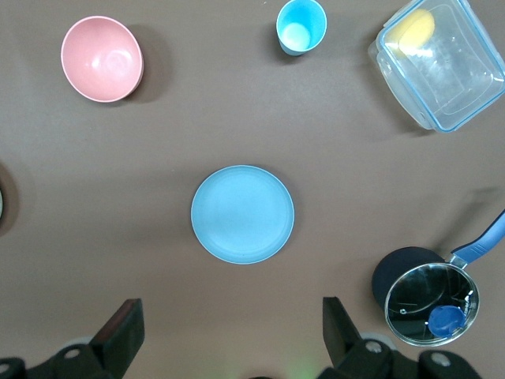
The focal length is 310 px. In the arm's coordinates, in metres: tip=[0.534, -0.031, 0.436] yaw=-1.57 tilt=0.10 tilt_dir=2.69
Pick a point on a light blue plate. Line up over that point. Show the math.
Light blue plate: at (242, 209)
Going straight down, the gripper lands at: (256, 175)
Offset right in the image ~ -0.028 m
Offset up in the image ~ -0.069 m
Image right, in the arm's axes = (cos(yaw), sin(yaw)) = (cos(-1.57), sin(-1.57)) = (0.001, -1.000)
Image up, in the arm's axes = (-sin(yaw), cos(yaw)) = (1.000, 0.001)
Move = offset right * image right + offset up * image up = -0.028 * (0.001, -1.000) + (-0.069) * (1.000, 0.001) = (-0.069, 0.028) m
Goal = tip + move = (0.534, -0.031) + (-0.069, 0.028) = (0.465, -0.003) m
Length of the move = sqrt((-0.069)**2 + 0.028**2) = 0.074 m
Lined up before the move (within 0.02 m)? 0.074 >= 0.02, so no
